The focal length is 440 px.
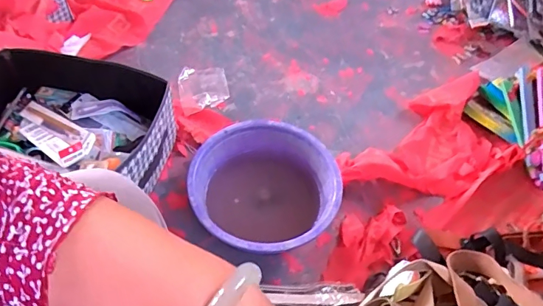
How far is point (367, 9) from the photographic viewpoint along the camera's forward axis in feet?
4.553

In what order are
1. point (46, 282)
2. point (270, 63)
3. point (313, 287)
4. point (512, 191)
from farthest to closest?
1. point (270, 63)
2. point (512, 191)
3. point (313, 287)
4. point (46, 282)

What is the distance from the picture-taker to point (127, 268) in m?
0.275

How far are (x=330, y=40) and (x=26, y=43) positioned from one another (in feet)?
2.710

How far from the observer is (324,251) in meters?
0.885

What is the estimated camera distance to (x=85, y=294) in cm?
27.1

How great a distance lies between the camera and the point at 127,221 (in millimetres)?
291

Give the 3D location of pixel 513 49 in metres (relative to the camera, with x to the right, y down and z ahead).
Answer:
(0.652, -0.281, 1.255)

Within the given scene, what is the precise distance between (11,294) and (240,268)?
0.509ft

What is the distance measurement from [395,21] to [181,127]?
2.475 feet

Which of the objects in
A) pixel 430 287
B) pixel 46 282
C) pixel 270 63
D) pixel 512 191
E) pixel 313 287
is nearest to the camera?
pixel 46 282

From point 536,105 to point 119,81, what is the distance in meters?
0.927

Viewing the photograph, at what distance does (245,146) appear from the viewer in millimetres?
937

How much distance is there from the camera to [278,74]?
1.189 meters

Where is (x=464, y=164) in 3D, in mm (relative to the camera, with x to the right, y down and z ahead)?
(429, 24, 1030)

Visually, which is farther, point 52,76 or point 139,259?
point 52,76

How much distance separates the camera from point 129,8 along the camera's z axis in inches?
52.08

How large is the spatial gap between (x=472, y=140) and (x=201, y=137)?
25.13 inches

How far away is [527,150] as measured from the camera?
3.163ft

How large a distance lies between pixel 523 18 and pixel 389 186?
2.249 ft

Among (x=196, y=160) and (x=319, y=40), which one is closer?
(x=196, y=160)

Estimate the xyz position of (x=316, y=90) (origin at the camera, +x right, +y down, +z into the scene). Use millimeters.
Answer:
(113, -164, 1152)

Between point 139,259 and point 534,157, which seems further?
point 534,157
